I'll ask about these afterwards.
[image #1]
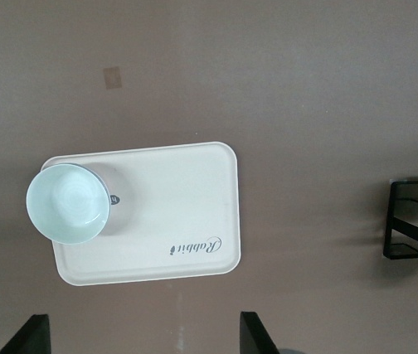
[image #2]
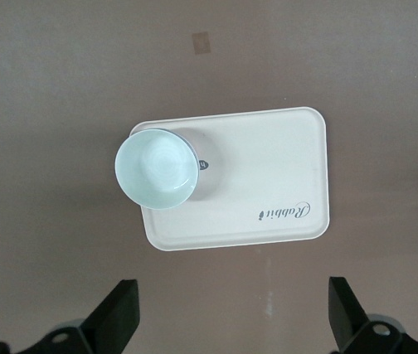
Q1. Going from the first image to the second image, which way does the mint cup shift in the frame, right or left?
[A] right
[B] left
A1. [A]

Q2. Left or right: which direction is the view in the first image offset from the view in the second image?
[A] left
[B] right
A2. [B]

